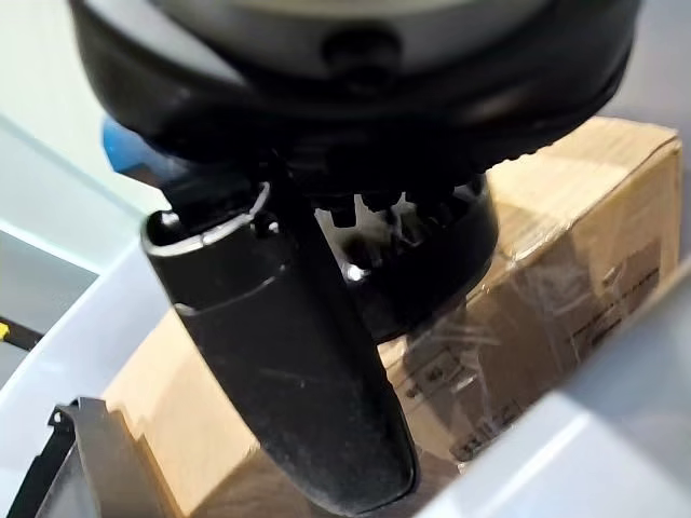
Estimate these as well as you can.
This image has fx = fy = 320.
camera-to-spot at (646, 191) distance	12.9cm
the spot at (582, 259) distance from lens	13.8cm
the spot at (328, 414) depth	6.7cm
